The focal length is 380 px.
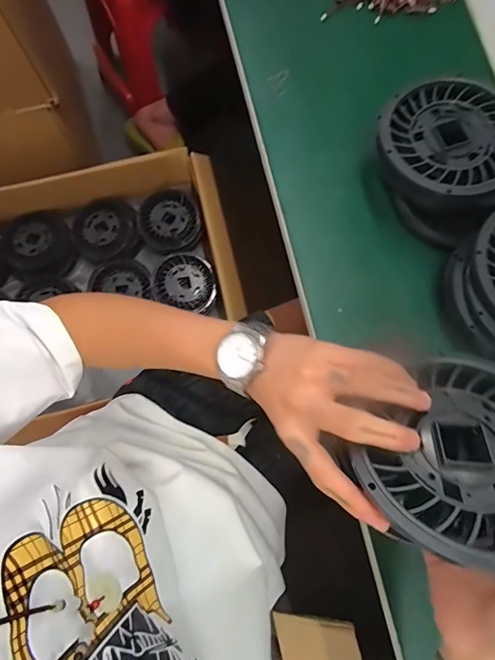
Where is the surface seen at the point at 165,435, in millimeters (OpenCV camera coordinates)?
(-101, 131, 469)

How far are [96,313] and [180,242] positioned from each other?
53.7 cm

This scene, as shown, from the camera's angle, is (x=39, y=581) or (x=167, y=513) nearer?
(x=39, y=581)

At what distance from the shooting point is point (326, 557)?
2.213ft

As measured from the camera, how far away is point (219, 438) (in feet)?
1.597

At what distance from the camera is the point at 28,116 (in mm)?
834

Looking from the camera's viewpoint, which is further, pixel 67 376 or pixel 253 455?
pixel 253 455

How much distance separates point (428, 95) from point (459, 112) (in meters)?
0.039

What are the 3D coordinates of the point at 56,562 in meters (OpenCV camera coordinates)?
(-0.134, 0.164, 0.266)

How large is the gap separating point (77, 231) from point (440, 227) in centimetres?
74.2

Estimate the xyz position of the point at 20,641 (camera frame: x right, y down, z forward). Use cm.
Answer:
(-12.6, 17.4, 21.0)

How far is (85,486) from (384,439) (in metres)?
0.269

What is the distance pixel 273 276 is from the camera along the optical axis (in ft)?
3.499

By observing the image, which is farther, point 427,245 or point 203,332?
point 427,245

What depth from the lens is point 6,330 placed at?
1.044 feet

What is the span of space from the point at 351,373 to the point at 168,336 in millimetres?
172

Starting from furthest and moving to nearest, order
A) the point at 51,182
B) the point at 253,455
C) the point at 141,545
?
1. the point at 51,182
2. the point at 253,455
3. the point at 141,545

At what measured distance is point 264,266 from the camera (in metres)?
1.075

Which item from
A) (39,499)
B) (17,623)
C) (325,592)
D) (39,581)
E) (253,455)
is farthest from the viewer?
(325,592)

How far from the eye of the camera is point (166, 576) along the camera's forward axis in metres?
0.353

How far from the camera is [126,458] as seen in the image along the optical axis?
43.2cm

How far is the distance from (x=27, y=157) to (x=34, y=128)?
93mm

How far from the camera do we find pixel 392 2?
0.483 m
